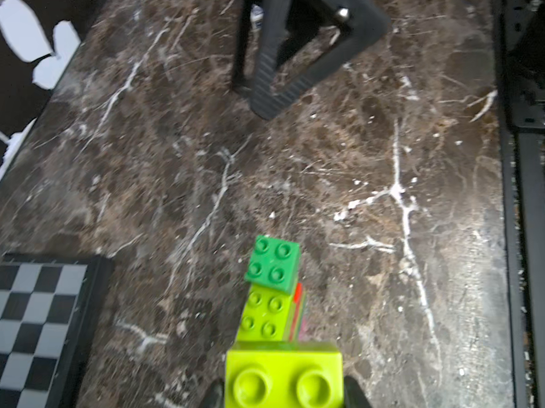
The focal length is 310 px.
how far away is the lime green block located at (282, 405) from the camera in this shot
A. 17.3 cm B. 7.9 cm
B.
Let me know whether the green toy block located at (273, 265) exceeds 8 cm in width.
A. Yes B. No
B.
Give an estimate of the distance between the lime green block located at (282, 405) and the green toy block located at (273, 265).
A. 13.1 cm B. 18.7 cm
A.
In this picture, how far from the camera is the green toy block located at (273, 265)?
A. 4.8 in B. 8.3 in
B.
